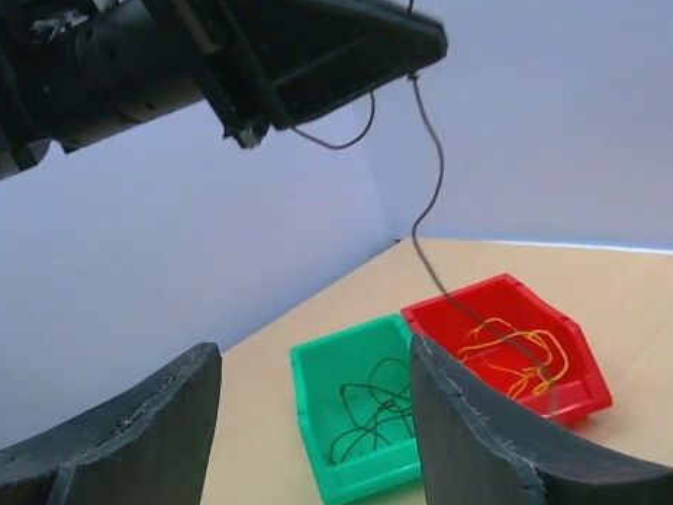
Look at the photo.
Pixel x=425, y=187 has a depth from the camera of 95 centimetres.
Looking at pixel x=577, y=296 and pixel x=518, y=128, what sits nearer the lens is pixel x=577, y=296.
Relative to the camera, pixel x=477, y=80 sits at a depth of 78 centimetres.
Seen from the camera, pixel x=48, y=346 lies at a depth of 73 centimetres.
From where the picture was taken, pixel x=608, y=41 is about 63 centimetres away.
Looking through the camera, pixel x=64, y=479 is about 6 centimetres away.
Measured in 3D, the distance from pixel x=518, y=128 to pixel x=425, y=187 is 21 centimetres.
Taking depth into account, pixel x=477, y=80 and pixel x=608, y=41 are 18 centimetres apart.
